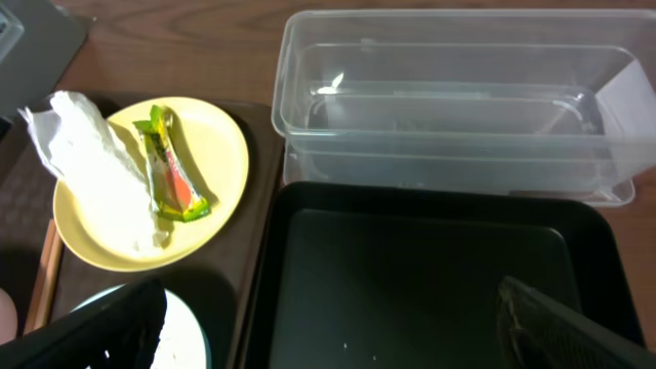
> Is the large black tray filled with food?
No, it is not.
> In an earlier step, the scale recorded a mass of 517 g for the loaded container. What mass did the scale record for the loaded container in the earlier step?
The scale recorded a mass of 517 g.
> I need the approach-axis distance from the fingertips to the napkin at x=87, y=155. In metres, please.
Approx. 0.228 meters.
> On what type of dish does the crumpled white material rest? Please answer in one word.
Plate
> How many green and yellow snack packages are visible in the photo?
There is one green and yellow snack package.
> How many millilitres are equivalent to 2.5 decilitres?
250 millilitres
